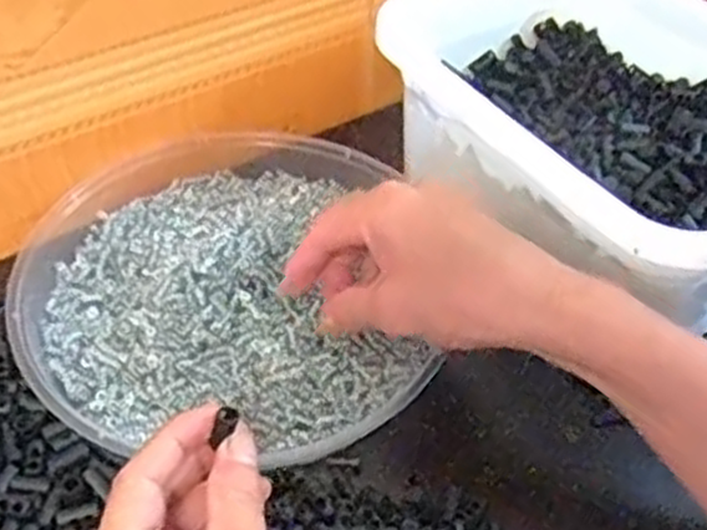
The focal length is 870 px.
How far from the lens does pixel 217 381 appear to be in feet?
1.441

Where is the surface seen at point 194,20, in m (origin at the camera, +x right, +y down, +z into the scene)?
(-0.090, -0.139, 0.499)

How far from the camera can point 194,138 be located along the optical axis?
1.786 ft

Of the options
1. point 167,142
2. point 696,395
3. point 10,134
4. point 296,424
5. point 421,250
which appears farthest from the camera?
point 167,142

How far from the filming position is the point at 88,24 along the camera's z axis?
0.461 meters

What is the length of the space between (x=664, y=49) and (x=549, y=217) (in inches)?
7.09

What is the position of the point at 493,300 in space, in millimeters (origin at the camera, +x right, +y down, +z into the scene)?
(60, 15, 371)

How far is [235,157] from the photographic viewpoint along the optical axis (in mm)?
552

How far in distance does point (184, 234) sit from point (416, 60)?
0.524 ft

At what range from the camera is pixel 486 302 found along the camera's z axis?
1.221 ft

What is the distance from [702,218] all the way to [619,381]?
0.132 metres

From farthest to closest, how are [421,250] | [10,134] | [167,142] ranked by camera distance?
[167,142]
[10,134]
[421,250]

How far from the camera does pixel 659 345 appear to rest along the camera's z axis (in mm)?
354

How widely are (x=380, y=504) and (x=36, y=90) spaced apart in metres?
0.281

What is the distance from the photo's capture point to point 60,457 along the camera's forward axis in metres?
0.418

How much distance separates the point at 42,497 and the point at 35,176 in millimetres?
189

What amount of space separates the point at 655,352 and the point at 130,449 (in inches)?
9.35

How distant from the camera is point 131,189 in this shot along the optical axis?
0.543m

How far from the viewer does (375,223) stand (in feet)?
1.309

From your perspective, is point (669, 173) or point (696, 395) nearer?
point (696, 395)

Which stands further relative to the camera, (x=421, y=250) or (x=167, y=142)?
(x=167, y=142)

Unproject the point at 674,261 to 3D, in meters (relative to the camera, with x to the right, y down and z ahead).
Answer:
(0.142, -0.001, 0.378)
